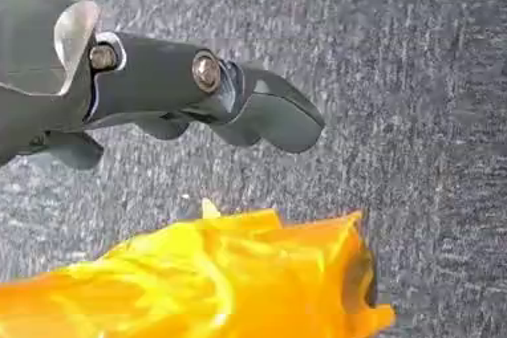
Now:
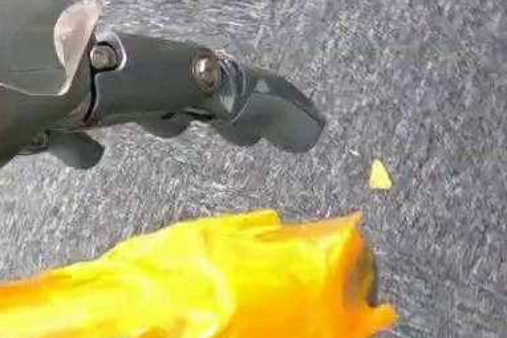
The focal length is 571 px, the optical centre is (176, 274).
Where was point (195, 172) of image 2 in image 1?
[57, 246]
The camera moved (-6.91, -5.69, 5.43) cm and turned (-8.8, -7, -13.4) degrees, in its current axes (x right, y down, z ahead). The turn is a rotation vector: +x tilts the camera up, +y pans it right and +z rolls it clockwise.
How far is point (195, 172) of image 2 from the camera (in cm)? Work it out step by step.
In image 1: (57, 246)
Lens distortion: small
With the camera's turn undone = (57, 246) rotated by (8.8, 7, 13.4) degrees = (146, 140)
Shift in x = 146 - 195 = -49 px
Pixels from centre = 146 - 176 = -30 px
Depth = (focal length * move right - pixels from centre * move ahead) / shift = (571 * (-6.91) - (-30) * 5.43) / (-49) = (-3945.61 - (-162.9)) / (-49) = -3782.71 / (-49) = 77.2 cm
